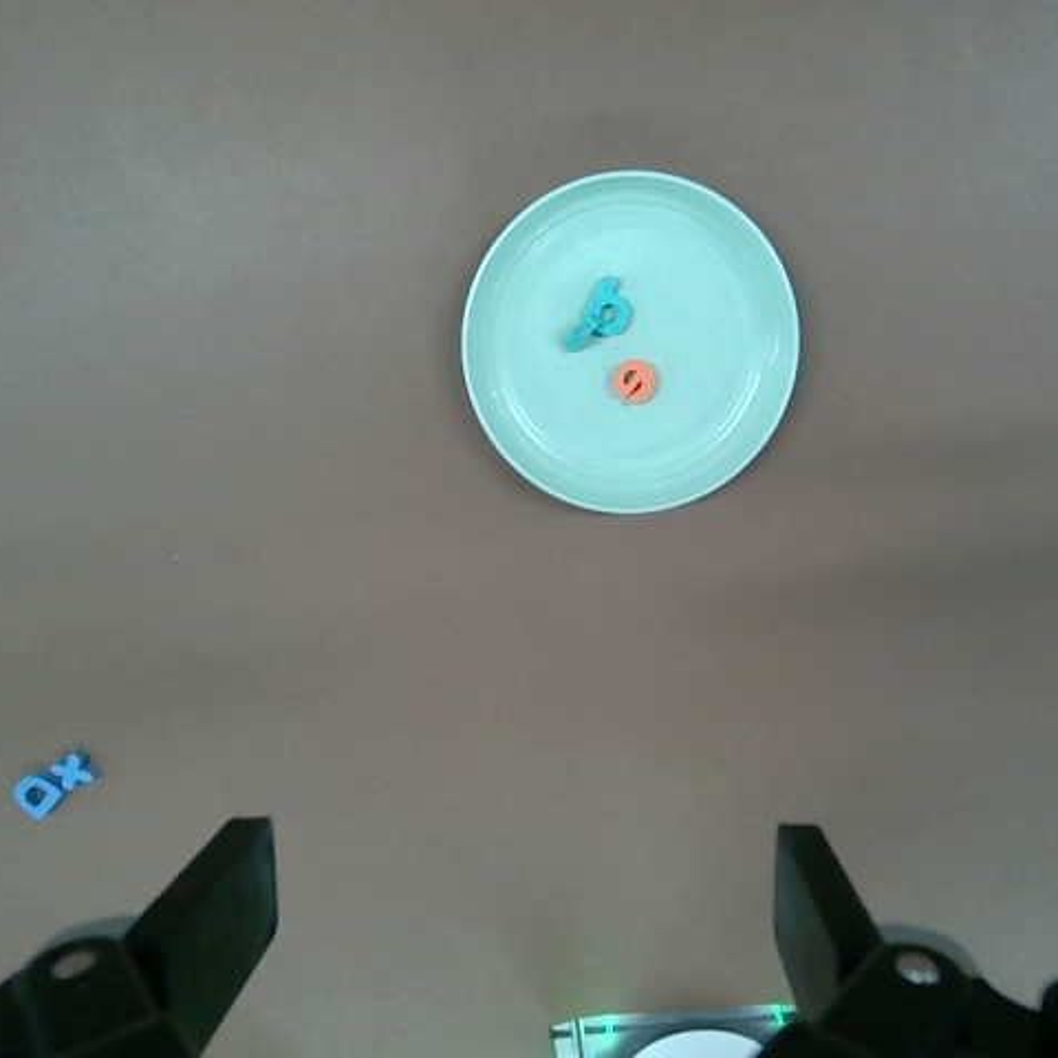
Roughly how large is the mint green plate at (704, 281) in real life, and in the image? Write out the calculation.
Physical size ~ 19.7 cm
Opposite edges: (631, 173), (631, 512)
Size in the image = 512 - 173 = 339 px
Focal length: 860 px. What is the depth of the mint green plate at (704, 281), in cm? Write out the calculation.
Distance = focal length * physical size / size in the image = 860 * 19.7 / 339 = 50.0 cm
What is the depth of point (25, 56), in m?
0.486
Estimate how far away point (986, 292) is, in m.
0.511
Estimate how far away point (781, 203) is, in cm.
50.0
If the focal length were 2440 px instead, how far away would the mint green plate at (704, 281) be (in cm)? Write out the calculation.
Distance = focal length * physical size / size in the image = 2440 * 19.7 / 339 = 141.8 cm
